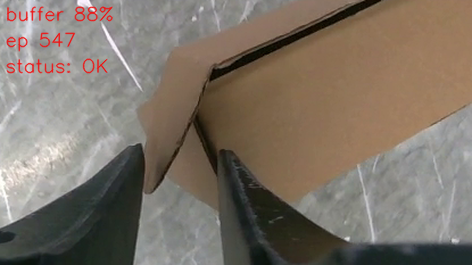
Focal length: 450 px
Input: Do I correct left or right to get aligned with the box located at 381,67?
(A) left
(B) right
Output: (B)
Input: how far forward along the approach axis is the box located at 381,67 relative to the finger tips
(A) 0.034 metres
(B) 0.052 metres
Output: (B)
